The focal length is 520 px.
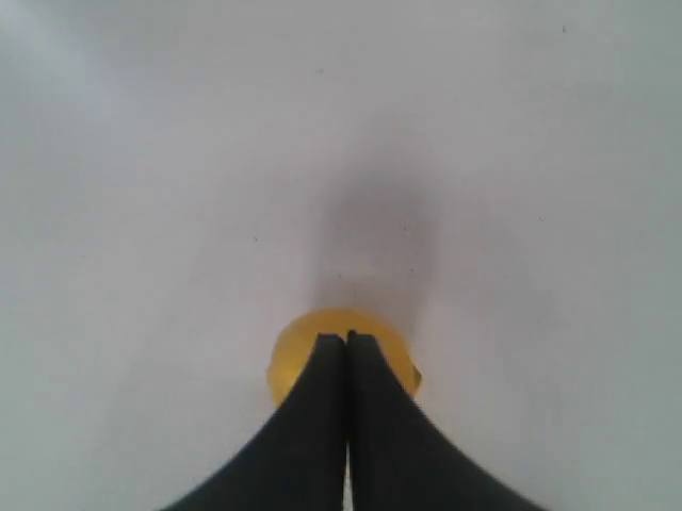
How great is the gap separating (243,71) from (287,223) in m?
0.116

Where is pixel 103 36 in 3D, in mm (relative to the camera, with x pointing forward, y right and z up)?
(380, -169, 140)

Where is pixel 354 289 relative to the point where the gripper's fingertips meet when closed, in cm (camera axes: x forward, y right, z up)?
(16.4, 0.6, 0.1)

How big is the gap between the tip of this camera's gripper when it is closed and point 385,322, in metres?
0.157

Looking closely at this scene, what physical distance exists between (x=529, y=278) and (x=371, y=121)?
0.426 feet

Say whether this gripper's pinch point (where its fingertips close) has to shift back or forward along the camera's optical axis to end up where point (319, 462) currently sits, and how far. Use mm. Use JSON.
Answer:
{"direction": "back", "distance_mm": 50}

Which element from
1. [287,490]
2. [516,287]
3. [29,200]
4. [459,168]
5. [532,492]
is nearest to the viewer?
[287,490]

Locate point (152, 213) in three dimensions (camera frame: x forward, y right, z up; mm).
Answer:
(323, -115, 11)

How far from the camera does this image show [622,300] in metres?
0.256

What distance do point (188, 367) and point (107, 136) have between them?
168 mm

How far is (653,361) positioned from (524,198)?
0.098 m

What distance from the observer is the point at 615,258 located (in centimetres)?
26.4

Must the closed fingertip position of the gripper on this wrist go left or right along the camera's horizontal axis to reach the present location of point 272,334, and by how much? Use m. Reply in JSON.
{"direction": "left", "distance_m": 0.038}

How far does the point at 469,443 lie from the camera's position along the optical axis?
0.246 meters

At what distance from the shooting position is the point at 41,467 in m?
0.280

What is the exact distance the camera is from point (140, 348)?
0.963 ft

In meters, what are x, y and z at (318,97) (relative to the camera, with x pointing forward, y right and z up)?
(0.333, -0.014, 0.085)

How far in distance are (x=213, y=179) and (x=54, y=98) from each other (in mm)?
143

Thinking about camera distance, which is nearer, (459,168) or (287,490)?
(287,490)

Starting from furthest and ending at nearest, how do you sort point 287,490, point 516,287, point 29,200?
point 29,200
point 516,287
point 287,490

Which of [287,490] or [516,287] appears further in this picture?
[516,287]

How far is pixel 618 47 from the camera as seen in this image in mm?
308

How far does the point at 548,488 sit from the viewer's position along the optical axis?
23.3 centimetres

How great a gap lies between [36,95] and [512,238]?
0.335 m

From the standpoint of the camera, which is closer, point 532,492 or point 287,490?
point 287,490

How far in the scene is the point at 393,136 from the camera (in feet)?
1.028

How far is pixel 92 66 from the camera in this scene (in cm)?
37.3
